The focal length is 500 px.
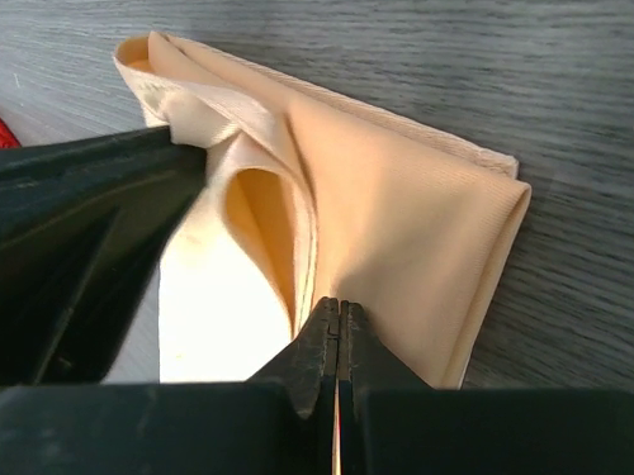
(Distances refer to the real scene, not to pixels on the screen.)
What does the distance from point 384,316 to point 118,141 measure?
0.288ft

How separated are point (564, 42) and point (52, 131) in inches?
14.04

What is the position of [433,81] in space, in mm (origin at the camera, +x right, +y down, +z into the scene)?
(26, -35, 112)

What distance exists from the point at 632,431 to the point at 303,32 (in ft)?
0.439

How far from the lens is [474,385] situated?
0.403 feet

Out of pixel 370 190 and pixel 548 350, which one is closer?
pixel 548 350

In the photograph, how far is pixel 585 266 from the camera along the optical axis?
3.72 inches

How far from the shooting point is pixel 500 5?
9.6 cm

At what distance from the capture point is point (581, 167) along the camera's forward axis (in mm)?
91

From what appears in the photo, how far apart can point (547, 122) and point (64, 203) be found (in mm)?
107

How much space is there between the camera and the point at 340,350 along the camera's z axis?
0.337 feet

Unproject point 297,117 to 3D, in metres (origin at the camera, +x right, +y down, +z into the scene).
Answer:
(-0.005, -0.033, 0.138)

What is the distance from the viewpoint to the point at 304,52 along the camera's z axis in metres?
0.143

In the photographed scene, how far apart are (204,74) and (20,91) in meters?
0.311

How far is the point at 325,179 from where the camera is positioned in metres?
0.137

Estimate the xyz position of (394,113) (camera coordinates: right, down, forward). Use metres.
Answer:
(0.019, -0.031, 0.123)

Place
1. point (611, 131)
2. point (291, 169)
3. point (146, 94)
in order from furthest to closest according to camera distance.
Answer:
1. point (146, 94)
2. point (291, 169)
3. point (611, 131)

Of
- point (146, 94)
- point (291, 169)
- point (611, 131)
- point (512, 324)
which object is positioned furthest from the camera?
point (146, 94)

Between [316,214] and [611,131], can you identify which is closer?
[611,131]

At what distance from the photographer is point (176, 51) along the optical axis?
17.1cm

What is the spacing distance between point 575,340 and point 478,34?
2.62 inches

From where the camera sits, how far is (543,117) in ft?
0.311

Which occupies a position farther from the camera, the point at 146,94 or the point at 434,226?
the point at 146,94
